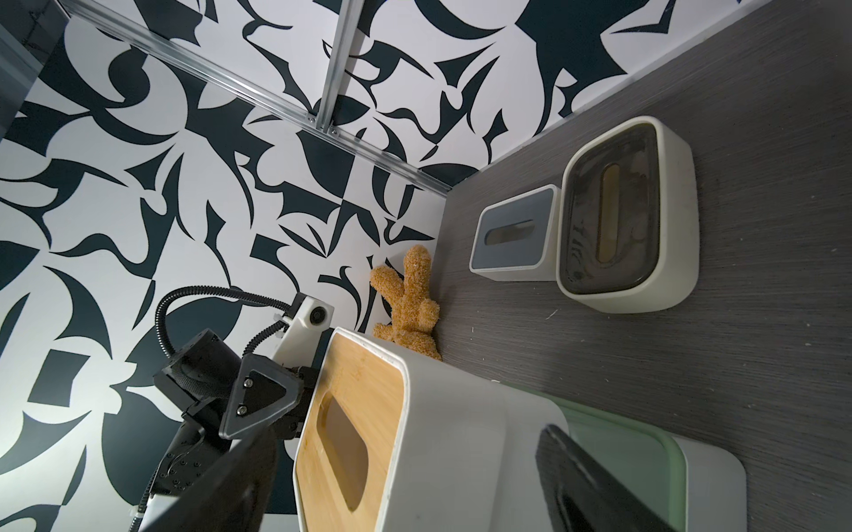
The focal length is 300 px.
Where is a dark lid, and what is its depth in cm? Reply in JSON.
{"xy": [610, 198], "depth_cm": 34.3}
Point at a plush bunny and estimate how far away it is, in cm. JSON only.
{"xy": [415, 309], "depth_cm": 73.3}
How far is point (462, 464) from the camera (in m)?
0.15
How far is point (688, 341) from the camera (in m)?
0.29
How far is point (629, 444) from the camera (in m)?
0.20
